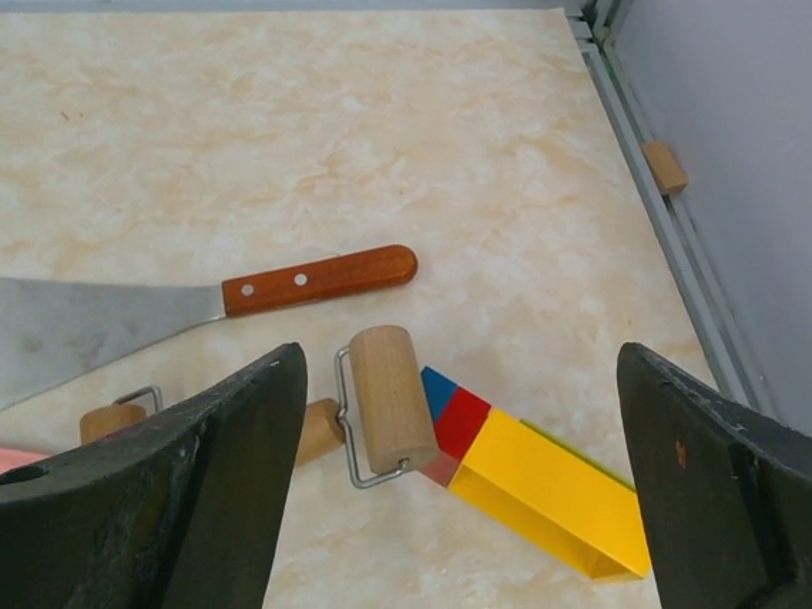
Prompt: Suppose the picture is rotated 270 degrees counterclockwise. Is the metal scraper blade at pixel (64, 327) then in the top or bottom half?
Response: top

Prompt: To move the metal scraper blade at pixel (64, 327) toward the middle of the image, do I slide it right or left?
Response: right

